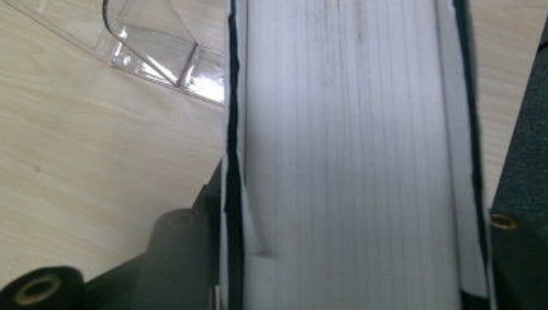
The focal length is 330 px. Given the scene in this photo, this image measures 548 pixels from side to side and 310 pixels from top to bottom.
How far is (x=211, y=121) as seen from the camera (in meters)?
0.303

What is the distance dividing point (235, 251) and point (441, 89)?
5.4 cm

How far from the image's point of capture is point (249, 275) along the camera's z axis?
67mm

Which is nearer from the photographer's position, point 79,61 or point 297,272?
point 297,272

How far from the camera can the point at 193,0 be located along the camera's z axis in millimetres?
315

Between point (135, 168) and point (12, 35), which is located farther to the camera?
point (12, 35)

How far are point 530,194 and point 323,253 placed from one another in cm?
109.8

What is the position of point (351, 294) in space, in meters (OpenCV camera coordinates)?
(0.015, 0.027, 0.064)

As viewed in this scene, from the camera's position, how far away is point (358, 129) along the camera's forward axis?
2.64 inches

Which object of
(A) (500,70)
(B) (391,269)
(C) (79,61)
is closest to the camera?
(B) (391,269)

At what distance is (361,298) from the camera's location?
2.52 inches

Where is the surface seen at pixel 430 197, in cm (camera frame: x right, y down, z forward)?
(3.1, 0.8, 6.4)

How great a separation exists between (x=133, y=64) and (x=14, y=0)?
0.148 m

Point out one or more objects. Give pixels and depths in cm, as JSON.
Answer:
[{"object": "page block", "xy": [348, 138], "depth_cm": 6.7}]

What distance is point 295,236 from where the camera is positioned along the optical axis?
6.6 centimetres

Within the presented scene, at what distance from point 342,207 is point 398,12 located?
43 mm

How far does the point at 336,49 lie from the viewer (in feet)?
0.227

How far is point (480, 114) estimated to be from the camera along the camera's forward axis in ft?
0.907
